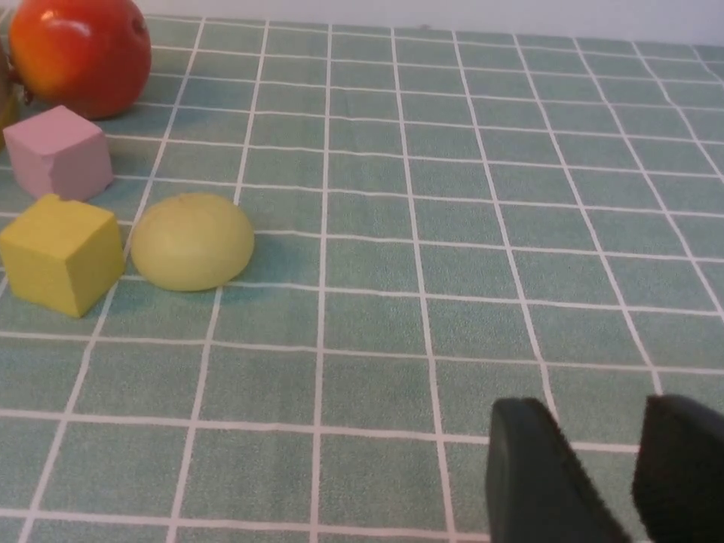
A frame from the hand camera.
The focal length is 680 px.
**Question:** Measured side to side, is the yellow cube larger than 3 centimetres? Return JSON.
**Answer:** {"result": true}

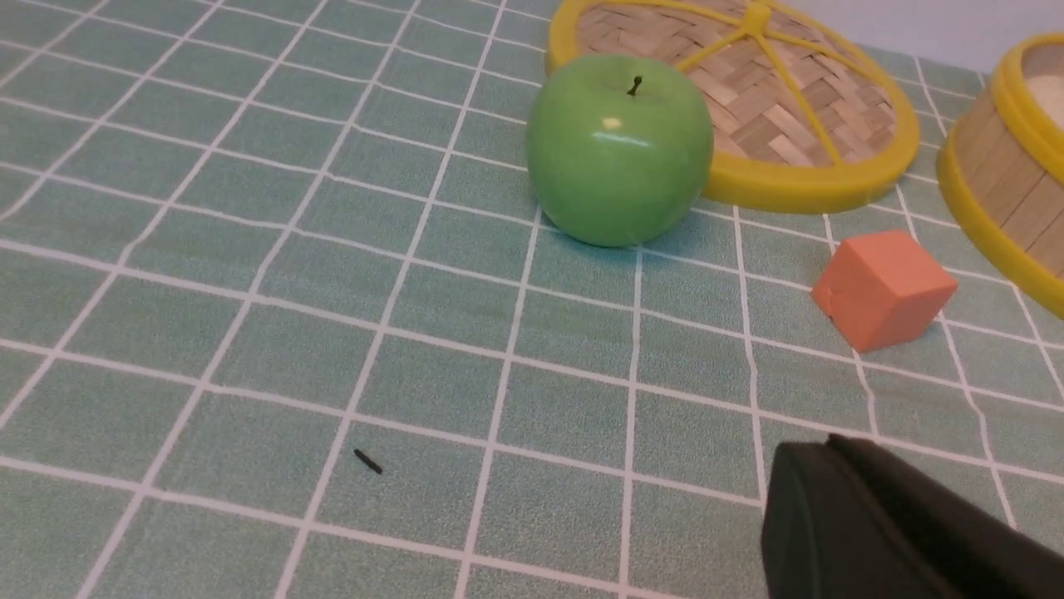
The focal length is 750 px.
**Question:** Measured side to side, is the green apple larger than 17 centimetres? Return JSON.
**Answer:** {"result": false}

